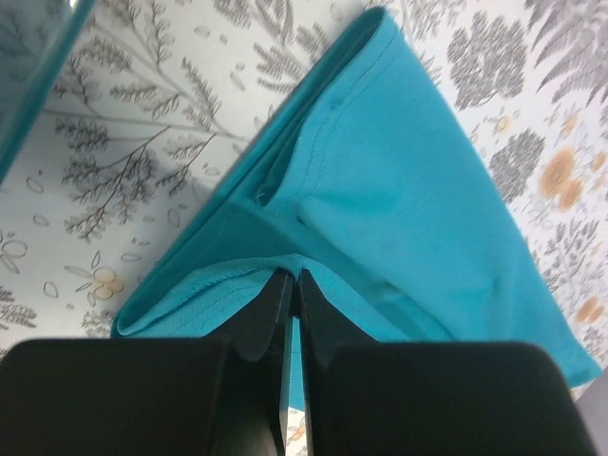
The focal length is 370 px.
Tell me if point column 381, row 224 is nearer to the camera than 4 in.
No
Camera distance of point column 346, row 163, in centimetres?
20.0 cm
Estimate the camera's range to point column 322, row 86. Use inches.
7.0 in
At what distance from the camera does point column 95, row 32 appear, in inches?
5.3 in
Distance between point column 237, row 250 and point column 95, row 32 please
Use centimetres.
11.2 cm
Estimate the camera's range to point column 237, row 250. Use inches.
7.8 in
